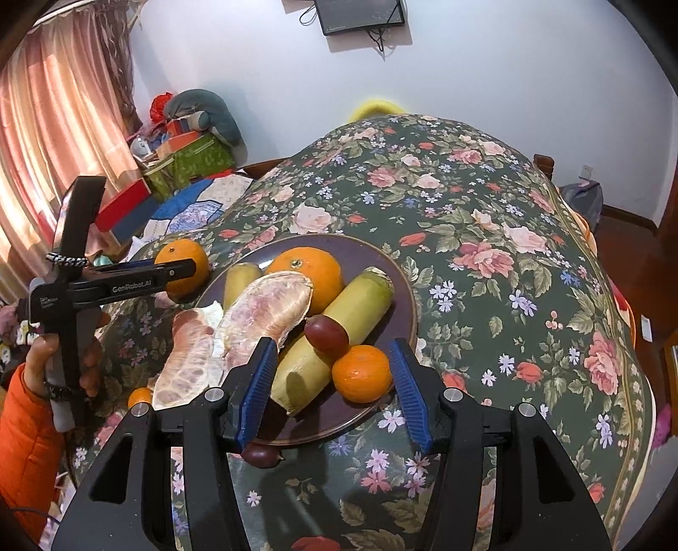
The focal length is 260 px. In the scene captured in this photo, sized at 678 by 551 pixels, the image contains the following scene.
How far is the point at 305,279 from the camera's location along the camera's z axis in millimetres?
161

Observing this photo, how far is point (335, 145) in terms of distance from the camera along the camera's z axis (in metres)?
0.512

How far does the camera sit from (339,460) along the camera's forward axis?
127mm

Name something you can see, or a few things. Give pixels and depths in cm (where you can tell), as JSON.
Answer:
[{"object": "tiny orange fruit", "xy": [140, 397]}, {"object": "mandarin", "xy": [361, 373], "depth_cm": 13.2}, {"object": "worktop", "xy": [487, 203], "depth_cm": 28.3}, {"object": "plate", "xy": [394, 271]}, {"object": "dark red fruit", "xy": [327, 335], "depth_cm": 13.6}]

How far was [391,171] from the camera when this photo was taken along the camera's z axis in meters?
0.382

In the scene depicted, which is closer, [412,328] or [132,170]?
[412,328]

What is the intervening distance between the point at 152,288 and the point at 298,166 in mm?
459

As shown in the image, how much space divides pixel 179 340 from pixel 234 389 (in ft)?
0.485

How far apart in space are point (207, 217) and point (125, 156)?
3.881 feet

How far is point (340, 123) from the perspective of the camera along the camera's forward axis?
50.23 inches

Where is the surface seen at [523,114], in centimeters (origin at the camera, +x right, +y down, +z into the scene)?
(97.4, -84.7, 85.6)

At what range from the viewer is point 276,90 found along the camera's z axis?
1.194m

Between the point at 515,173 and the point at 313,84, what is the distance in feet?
4.116

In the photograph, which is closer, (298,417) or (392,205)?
(298,417)

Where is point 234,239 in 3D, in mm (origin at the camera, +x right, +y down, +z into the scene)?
(-130, -56, 331)

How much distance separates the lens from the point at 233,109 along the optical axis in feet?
4.398

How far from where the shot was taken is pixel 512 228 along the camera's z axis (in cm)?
24.7

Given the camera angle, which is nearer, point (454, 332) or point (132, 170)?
point (454, 332)
